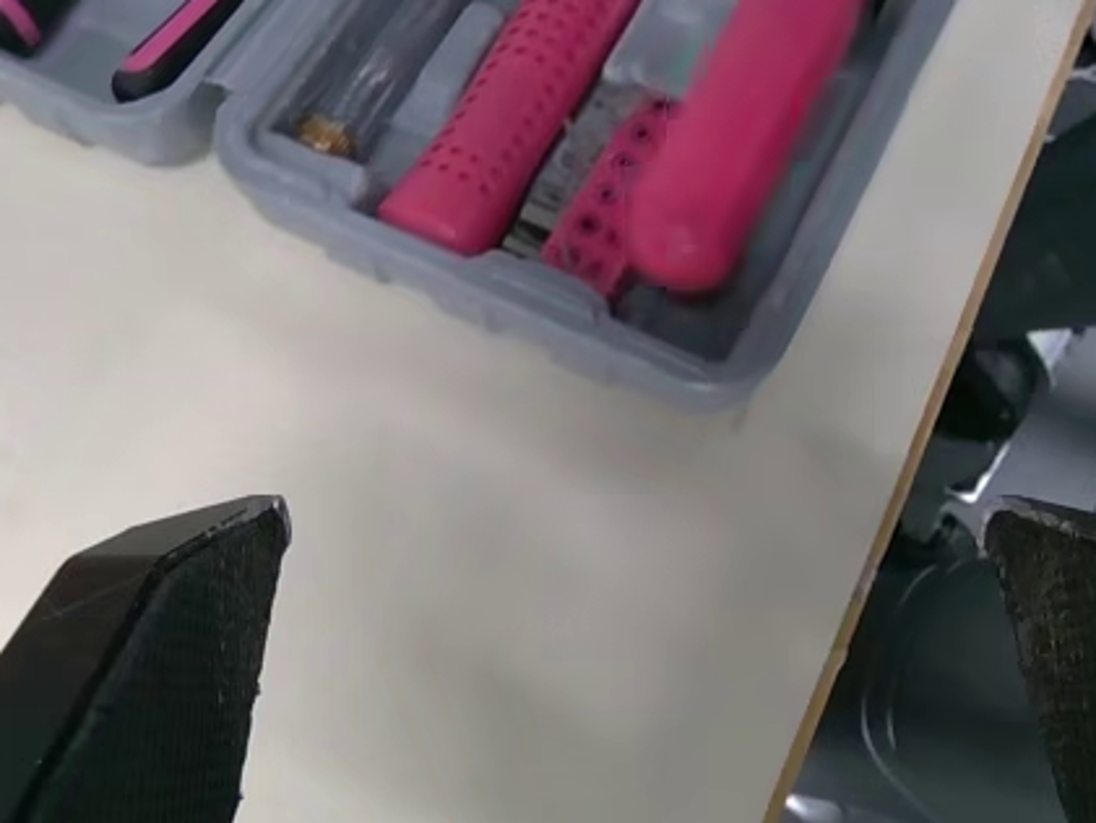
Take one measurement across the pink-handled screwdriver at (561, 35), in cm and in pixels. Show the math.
Real span ≈ 2.2 cm
Endpoints: (518, 6), (602, 63)
Apparent span = √((602 - 518)² + (63 - 6)²) = 102 px
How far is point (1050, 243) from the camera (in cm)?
47.6
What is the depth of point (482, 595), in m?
0.187
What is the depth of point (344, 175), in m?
0.199
